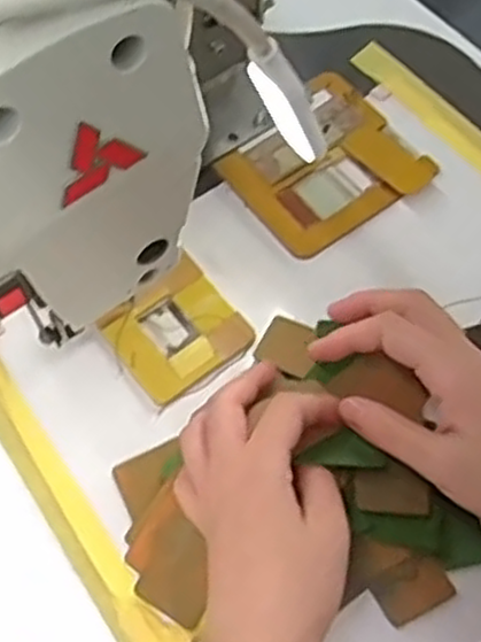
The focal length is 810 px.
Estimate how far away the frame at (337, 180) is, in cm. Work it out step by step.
Opposite edges: (263, 224), (386, 119)
Actual size ≈ 10.5 cm
Size in the image = √((386 − 263)² + (224 − 119)²) = 162 px
Depth = focal length × actual size ÷ size in the image = 810 × 10.5 ÷ 162 = 52.5 cm
